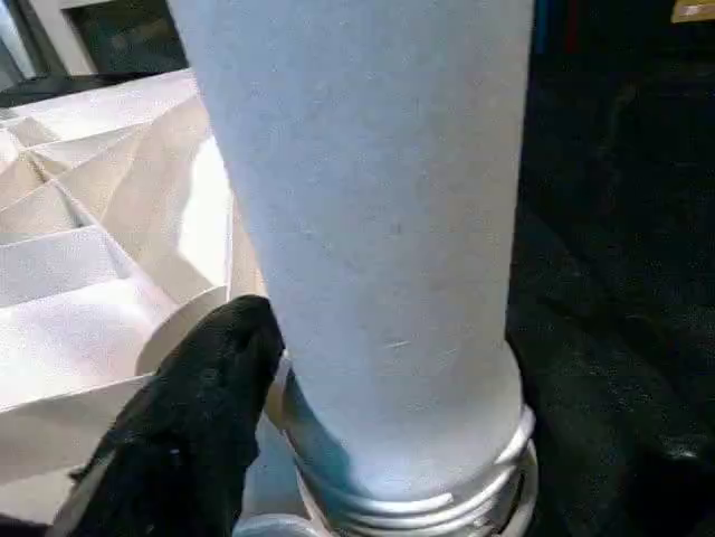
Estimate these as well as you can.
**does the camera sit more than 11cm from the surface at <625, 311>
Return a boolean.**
True

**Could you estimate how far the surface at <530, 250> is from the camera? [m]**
0.219m

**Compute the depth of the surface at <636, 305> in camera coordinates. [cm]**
17.9cm

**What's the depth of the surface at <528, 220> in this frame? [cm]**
23.9cm

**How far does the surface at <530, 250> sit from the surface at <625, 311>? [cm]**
5.4cm

